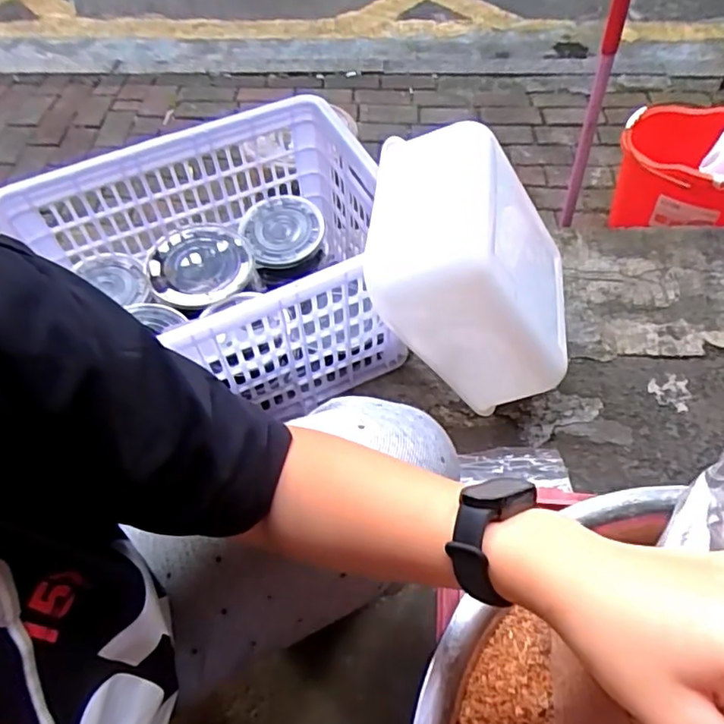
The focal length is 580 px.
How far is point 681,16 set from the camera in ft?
7.607

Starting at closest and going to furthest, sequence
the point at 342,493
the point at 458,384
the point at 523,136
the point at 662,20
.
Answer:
1. the point at 342,493
2. the point at 458,384
3. the point at 523,136
4. the point at 662,20

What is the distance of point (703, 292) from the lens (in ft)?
3.305

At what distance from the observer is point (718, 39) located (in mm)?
2173

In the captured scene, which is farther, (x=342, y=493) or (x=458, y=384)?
(x=458, y=384)

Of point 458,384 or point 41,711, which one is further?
point 458,384

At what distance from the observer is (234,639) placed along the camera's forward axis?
436 millimetres

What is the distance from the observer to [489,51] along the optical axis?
2.203 metres

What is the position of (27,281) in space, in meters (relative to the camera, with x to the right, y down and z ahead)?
(-0.125, -0.030, 0.216)

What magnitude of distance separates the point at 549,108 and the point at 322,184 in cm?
120.7

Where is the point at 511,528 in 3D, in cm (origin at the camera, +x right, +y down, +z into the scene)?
(6.9, 7.7, 26.7)

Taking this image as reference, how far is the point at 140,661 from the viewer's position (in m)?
0.310

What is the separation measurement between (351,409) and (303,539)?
0.147 m

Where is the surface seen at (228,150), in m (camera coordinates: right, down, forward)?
(-0.209, -0.332, 0.912)

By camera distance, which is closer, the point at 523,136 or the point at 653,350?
the point at 653,350

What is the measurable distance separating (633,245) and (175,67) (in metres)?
2.095

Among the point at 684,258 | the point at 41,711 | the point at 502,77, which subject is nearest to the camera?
the point at 41,711

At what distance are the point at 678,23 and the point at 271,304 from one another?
8.113 ft

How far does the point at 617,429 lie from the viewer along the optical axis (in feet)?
2.889

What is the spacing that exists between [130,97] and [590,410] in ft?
6.768

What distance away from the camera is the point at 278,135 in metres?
0.929

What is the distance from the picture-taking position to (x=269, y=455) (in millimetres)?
325

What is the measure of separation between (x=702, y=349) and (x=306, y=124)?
2.417 feet
